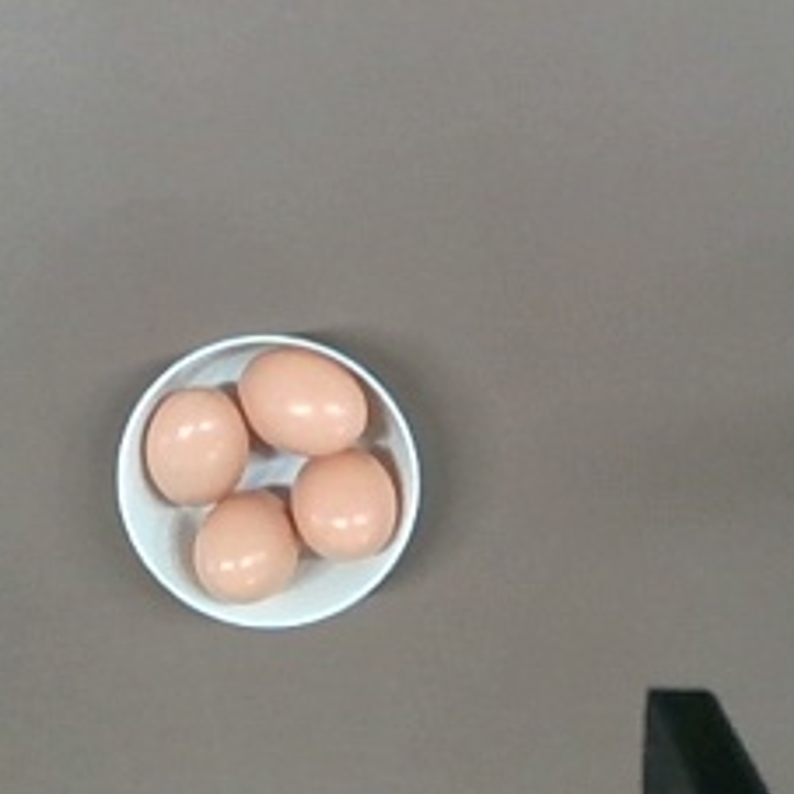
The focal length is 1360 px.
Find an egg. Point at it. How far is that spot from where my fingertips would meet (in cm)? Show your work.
Where the fingertips would meet: at (258, 718), depth ≈ 16.4 cm
Egg: at (306, 403), depth ≈ 52.7 cm
Ahead = object depth − fingertip depth = 52.7 − 16.4 = 36.3 cm
Right of the fingertips ≈ -0.5 cm
Down from the fingertips ≈ 0.9 cm
Straight-line distance = √(ahead² + right² + down²) = √(36.3² + (-0.5)² + 0.9²) = 36.3 cm
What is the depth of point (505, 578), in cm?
58.1
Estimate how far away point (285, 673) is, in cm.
58.9
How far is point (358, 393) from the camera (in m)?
0.531
